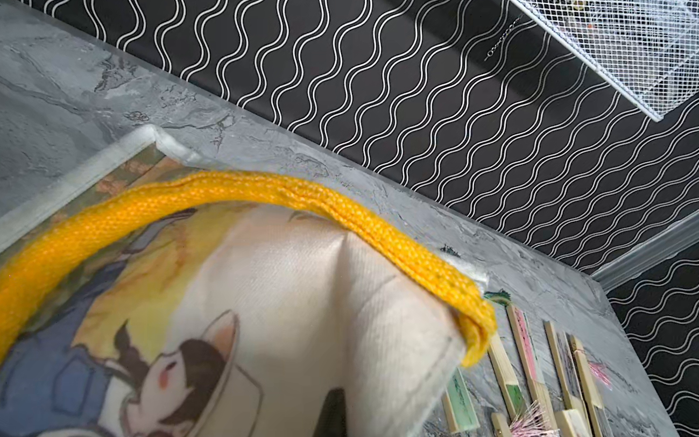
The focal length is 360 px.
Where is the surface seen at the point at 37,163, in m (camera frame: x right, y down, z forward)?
(-0.273, -0.046, 0.326)

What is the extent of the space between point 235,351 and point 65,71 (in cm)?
42.2

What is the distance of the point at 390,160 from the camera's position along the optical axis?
1.944ft

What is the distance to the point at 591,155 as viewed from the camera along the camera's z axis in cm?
58.1

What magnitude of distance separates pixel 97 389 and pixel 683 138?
2.534 feet

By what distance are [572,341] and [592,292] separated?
0.221m

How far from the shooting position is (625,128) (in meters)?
0.544

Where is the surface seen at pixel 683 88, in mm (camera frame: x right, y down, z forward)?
(363, -133, 371)

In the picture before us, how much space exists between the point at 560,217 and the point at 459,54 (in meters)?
0.383

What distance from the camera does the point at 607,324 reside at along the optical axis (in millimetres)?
710

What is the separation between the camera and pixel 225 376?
12.3 cm

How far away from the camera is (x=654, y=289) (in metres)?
0.708

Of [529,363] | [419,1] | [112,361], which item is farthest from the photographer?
[529,363]

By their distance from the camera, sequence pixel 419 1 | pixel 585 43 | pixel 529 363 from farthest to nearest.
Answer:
pixel 529 363 → pixel 419 1 → pixel 585 43

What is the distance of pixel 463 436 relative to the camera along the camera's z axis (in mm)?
396

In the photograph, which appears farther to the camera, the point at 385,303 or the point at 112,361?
the point at 112,361

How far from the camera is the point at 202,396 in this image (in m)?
0.122

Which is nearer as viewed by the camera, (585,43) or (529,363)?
(585,43)

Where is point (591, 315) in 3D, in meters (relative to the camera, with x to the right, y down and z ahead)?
(0.475, 0.176, 0.698)

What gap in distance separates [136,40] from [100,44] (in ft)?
0.131

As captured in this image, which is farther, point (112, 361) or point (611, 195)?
point (611, 195)

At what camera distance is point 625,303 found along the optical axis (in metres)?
0.747
